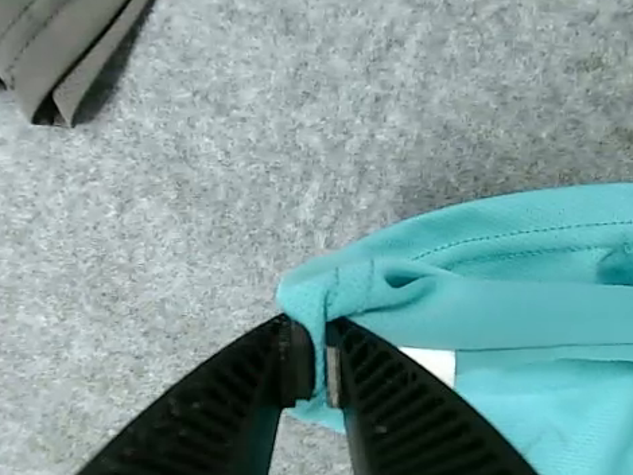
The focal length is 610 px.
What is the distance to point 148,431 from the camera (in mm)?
94

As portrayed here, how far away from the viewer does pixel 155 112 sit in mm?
191

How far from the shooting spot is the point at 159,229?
0.659 feet

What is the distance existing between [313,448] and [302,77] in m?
0.127

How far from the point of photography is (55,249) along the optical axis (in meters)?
0.206

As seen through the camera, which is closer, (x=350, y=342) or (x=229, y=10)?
(x=350, y=342)

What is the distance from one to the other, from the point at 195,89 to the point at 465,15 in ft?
0.274

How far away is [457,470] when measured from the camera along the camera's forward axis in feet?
0.281

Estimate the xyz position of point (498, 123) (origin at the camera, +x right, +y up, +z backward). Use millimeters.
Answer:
(56, 35, -185)

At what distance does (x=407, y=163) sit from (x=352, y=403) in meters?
0.102

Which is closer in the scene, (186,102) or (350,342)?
(350,342)

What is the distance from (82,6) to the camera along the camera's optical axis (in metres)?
0.173

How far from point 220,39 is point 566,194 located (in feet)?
0.365

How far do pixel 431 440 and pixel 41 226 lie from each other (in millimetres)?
159

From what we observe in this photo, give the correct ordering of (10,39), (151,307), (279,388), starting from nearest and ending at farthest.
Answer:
(279,388) < (10,39) < (151,307)

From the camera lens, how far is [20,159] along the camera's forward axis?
0.198m

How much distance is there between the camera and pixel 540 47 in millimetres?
179

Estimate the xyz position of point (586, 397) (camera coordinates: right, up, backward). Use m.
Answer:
(0.081, -0.048, -0.182)

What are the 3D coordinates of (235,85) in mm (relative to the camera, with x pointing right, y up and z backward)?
(-25, 46, -187)

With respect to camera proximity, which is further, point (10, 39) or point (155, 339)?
point (155, 339)

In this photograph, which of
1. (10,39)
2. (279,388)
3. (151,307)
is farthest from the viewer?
(151,307)

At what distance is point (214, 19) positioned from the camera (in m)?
0.183

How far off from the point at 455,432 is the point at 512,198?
0.312ft
